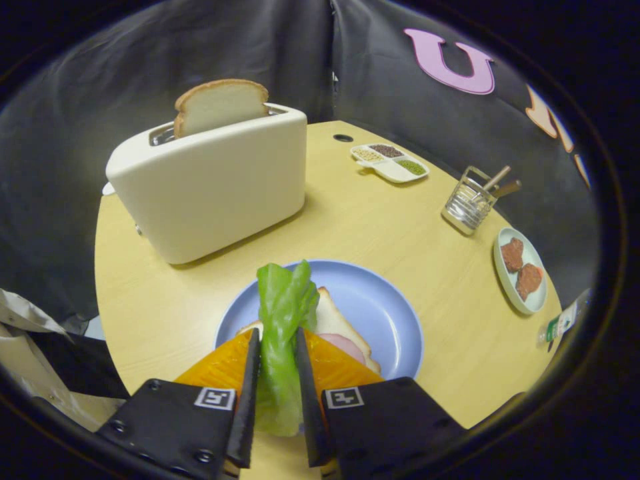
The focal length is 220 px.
The distance from the round wooden table at (151, 300) to the cream toaster at (214, 187) is 0.198 metres.
The z-distance from the camera to the cream toaster at (214, 187) is 0.184 metres.
From where the picture was taken, the blue plate at (384, 300) is about 0.231 metres away.
The 3D distance between the blue plate at (384, 300) and the spot at (426, 269) comes to 0.105 metres.
How much farther the spot at (117, 137) is than the round wooden table at (151, 300) from the camera: 0.138 metres.
The distance separating the spot at (117, 137) and the spot at (256, 197) is roughly 0.594 metres.
The z-distance from the camera to the spot at (426, 269) is 0.290 metres.
The distance between the camera and the spot at (242, 204) comes out to 0.227 metres.
